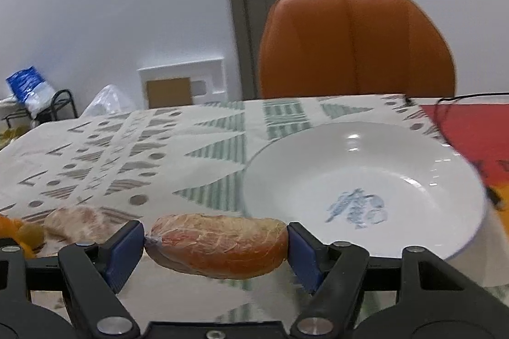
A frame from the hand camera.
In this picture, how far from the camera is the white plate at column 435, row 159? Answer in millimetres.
That's 273 mm.
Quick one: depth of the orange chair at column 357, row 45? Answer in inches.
Approximately 29.0 in.
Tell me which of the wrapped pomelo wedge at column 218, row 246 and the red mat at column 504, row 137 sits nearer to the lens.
It's the wrapped pomelo wedge.
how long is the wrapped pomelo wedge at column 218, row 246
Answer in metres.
0.053 m, roughly.
